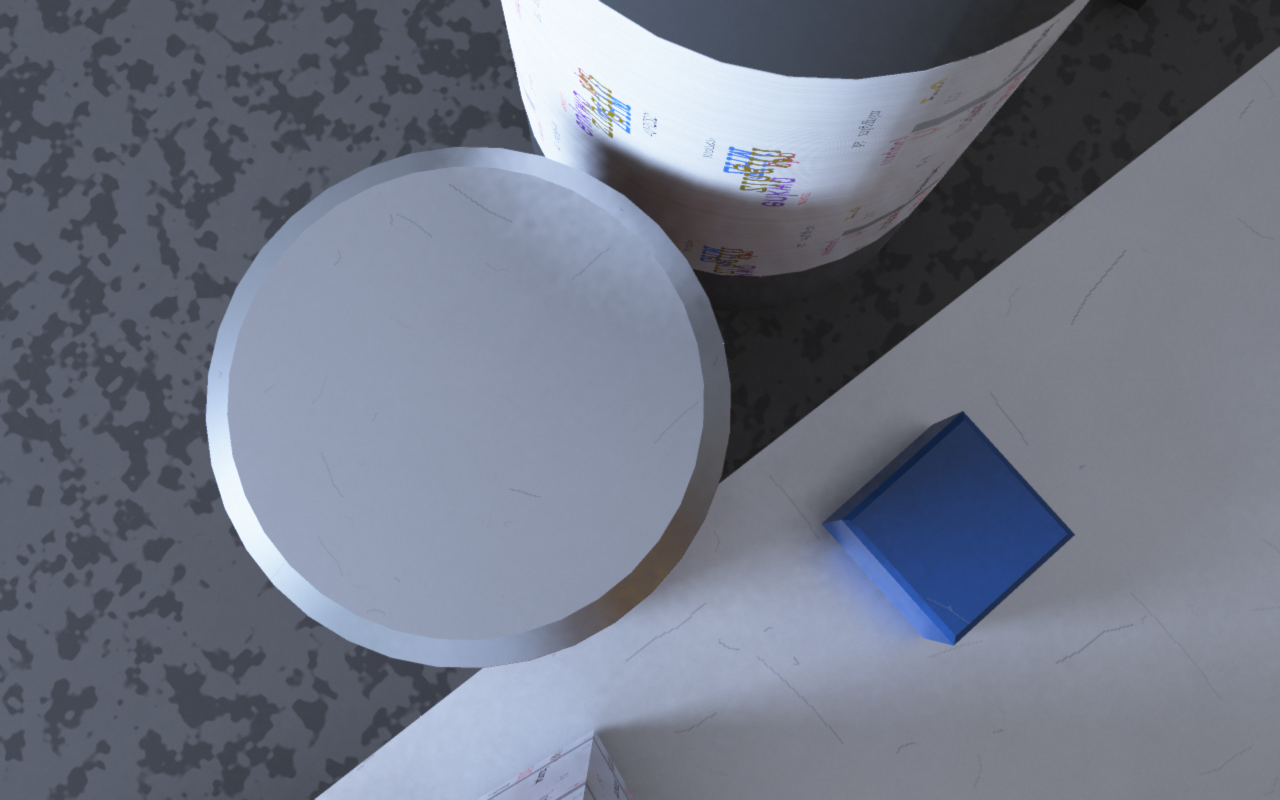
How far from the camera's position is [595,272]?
21.0cm

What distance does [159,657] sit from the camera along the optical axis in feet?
1.023

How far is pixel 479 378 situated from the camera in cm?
20.8

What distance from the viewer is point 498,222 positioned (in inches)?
8.28

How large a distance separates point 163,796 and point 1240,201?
260mm

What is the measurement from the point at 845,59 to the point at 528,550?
82 millimetres

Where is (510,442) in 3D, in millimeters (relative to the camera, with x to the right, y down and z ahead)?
(-18, 6, 207)

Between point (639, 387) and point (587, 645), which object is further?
point (587, 645)

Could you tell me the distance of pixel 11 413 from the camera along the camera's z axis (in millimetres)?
317

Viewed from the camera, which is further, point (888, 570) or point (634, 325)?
point (888, 570)

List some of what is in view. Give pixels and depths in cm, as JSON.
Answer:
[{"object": "cube", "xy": [948, 529], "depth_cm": 28.5}]

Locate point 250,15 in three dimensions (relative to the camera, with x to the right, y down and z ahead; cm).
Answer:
(-8.5, -8.4, 32.7)

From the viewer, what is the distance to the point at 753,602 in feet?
1.031

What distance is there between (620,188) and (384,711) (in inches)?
5.08

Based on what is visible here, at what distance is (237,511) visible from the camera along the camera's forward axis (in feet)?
0.682

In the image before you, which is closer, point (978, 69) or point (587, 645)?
point (978, 69)

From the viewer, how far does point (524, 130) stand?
325 mm

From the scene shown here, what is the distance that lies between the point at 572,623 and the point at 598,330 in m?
0.041
